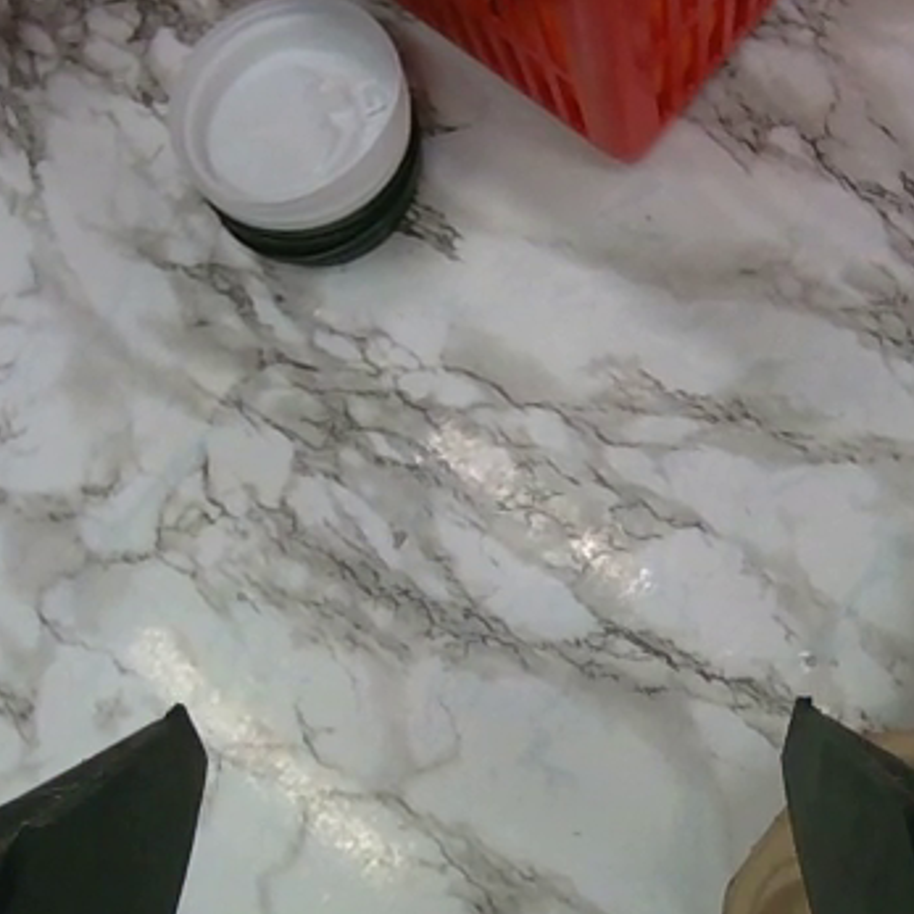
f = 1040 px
Look at the round white lid: is the red basket at (615, 48) to its left or its right in the photo?
Answer:
right
Is 10 cm forward too far, in the sense that the gripper's fingertips would go past the round white lid?
Answer:
nope
